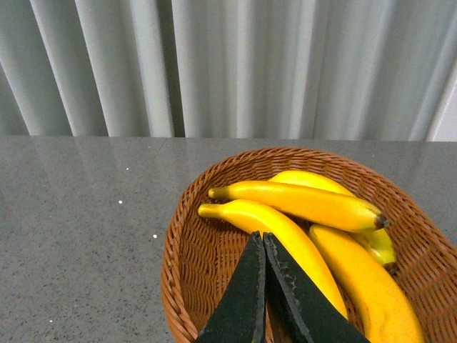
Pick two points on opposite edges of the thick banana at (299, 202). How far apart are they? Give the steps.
Physical size ≈ 3.4 cm
Endpoints: (296, 216), (303, 186)
Apparent size = √((303 - 296)² + (216 - 186)²) = 31 px
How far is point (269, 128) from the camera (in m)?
0.645
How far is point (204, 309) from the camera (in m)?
0.246
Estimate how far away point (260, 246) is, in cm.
8.6
